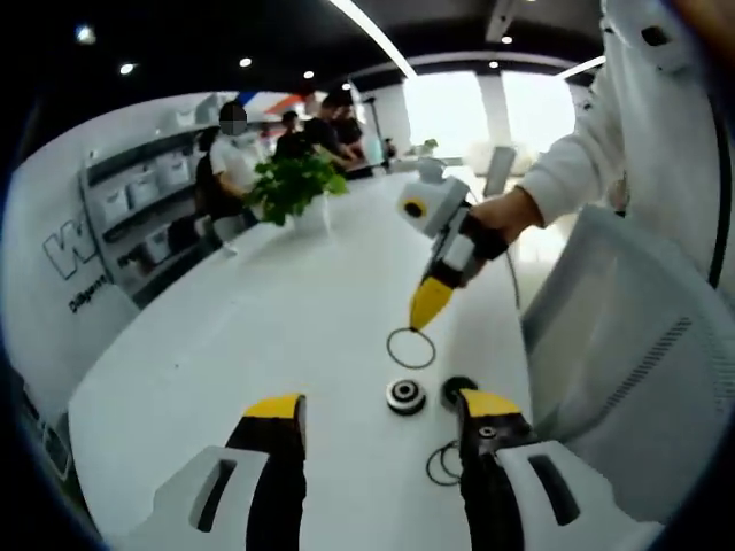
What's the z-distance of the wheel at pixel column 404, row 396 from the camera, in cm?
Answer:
The depth is 23.4 centimeters.
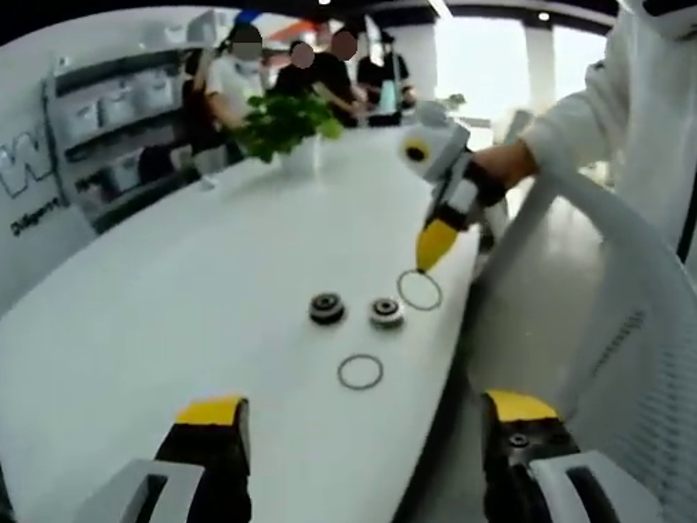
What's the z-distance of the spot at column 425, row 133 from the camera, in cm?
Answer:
The depth is 28.7 centimeters.
